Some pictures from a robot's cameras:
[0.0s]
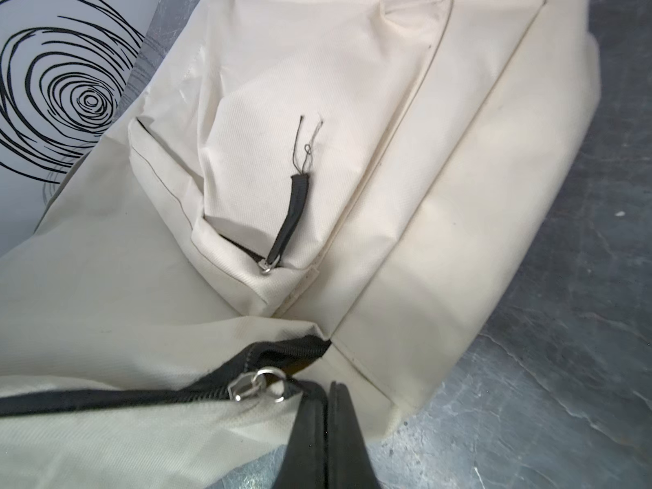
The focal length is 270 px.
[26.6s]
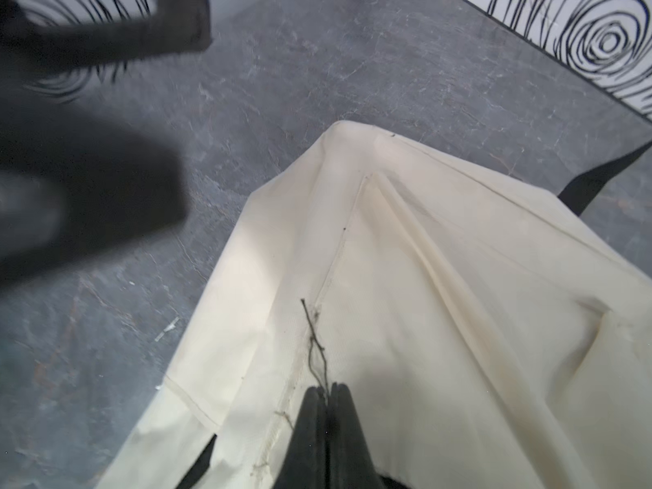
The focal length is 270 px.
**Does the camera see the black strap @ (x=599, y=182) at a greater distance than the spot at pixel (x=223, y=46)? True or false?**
false

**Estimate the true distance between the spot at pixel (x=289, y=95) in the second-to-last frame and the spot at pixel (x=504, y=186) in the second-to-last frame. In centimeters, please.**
12.7 cm

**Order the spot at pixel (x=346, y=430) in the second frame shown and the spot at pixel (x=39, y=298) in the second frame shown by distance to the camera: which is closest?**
the spot at pixel (x=346, y=430) in the second frame shown

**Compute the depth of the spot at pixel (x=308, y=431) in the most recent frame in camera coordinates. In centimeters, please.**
7.2 cm

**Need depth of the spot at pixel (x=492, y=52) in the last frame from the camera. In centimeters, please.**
36.5 cm

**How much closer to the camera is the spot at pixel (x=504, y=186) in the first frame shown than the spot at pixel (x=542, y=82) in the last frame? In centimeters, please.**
22.6 cm

